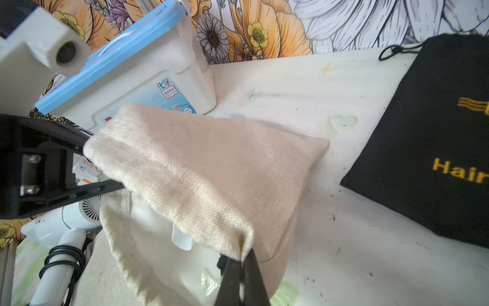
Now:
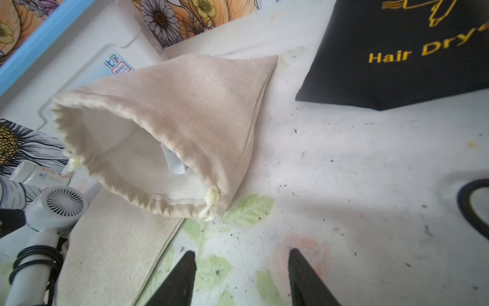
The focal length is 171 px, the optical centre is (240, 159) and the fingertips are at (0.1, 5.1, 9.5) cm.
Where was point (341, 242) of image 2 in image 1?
out of view
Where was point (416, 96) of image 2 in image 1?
[486, 237]
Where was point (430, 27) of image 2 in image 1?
out of view
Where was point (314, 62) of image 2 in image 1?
[368, 146]
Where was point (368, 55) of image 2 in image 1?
[432, 160]
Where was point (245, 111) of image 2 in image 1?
[291, 190]
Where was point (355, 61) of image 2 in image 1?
[416, 161]
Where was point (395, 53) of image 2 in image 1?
[468, 169]
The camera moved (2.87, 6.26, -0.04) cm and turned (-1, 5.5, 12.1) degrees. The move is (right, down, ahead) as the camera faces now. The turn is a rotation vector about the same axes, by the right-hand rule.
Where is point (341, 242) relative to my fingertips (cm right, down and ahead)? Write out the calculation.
Match in image 1: out of view, so can't triangulate
Estimated depth ≈ 12.8 cm
Right of the camera ≈ 7.6 cm
Down from the camera ≈ 5.8 cm
From the fingertips = (right, down, depth) − fingertips = (7.6, 5.8, 12.8) − (0.1, 5.1, 9.5) = (7.5, 0.7, 3.3) cm
Between the fingers? no
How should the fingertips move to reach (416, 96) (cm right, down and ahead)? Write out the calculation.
Match in image 1: (486, 237)
Lens distortion: small, but non-square pixels can throw off triangulation
Estimated depth ≈ 14.3 cm
Right of the camera ≈ 14.7 cm
Down from the camera ≈ -5.0 cm
From the fingertips = (right, down, depth) − fingertips = (14.7, -5.0, 14.3) − (0.1, 5.1, 9.5) = (14.6, -10.1, 4.8) cm
Between the fingers? no
